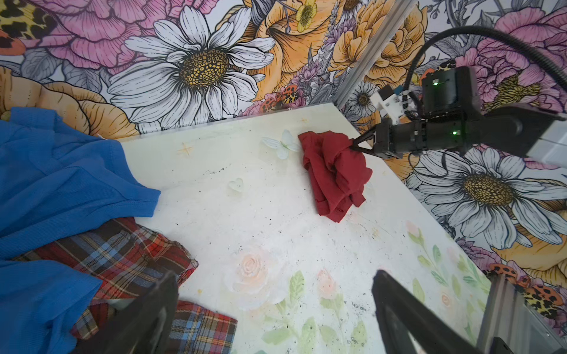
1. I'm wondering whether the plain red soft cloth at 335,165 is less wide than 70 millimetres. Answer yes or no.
no
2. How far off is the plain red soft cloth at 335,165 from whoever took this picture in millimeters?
around 483 millimetres
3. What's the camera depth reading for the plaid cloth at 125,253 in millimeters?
around 282 millimetres
